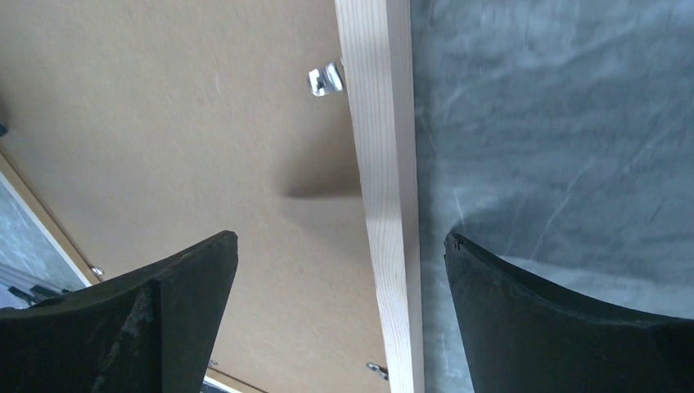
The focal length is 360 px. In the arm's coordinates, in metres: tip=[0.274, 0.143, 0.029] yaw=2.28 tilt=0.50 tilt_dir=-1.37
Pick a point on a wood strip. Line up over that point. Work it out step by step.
Wood strip: pixel (371, 20)
Going straight down, the gripper lands at: (354, 219)
Error right in the image ≈ 0.011 m
Error up in the image ≈ 0.084 m
Image right, in the arm's axes = (cos(yaw), sin(yaw)) = (cos(2.28), sin(2.28)) = (-0.651, 0.759)
Image up, in the arm's axes = (-sin(yaw), cos(yaw)) = (-0.759, -0.651)
Move = error right · image right + error up · image up = 0.011 · (-0.651, 0.759) + 0.084 · (-0.759, -0.651) = (-0.071, -0.046) m
Target = tip + move = (0.274, 0.143) + (-0.071, -0.046) = (0.203, 0.097) m
Distance to move = √((-0.071)² + (-0.046)²) = 0.085 m
Lined up before the move (within 0.02 m)? 0.085 ≥ 0.02, so no
